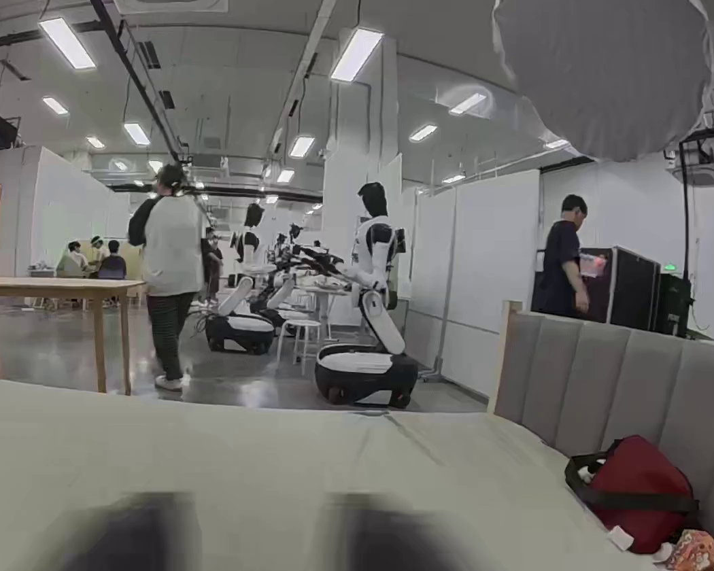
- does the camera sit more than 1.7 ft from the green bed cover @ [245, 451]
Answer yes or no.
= Yes.
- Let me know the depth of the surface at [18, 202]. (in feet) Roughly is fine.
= 16
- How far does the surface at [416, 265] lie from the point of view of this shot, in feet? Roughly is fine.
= 14
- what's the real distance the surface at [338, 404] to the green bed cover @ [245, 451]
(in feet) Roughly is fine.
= 6
